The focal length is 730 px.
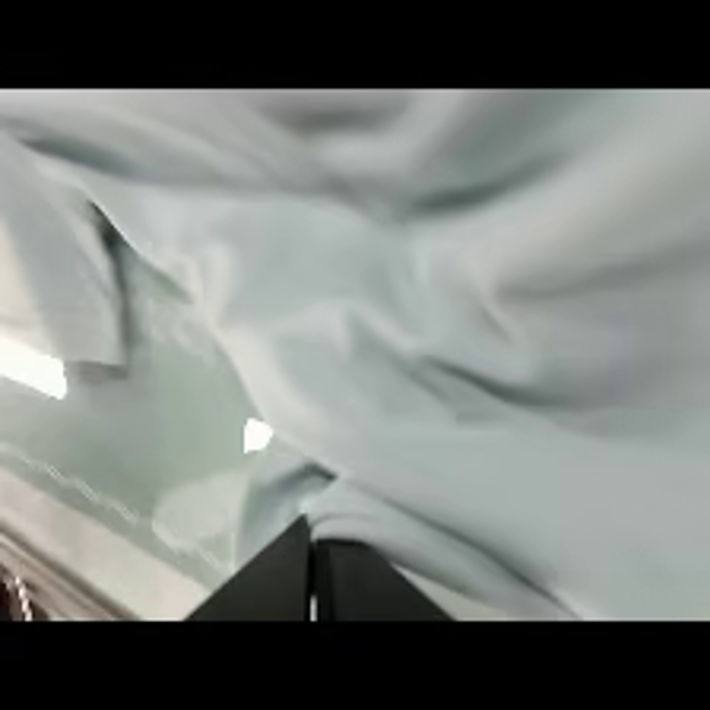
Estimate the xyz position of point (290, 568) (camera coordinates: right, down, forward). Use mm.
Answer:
(-4, 37, 156)

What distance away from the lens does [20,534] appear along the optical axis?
542mm

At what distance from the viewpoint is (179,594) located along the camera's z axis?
0.390 meters

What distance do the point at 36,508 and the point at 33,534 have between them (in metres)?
0.032

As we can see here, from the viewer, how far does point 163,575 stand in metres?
0.396

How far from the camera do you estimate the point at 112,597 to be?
0.457 meters

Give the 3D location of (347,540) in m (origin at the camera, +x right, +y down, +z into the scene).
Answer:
(0.009, 0.035, 0.175)

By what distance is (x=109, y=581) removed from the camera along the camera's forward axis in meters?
0.452

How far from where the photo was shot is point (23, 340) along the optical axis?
417 mm

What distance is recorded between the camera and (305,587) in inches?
6.12

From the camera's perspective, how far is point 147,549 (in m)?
0.400

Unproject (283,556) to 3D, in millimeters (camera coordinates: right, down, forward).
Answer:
(-6, 36, 163)

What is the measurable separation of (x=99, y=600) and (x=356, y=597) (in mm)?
376

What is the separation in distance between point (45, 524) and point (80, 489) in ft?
0.273

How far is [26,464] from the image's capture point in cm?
48.5
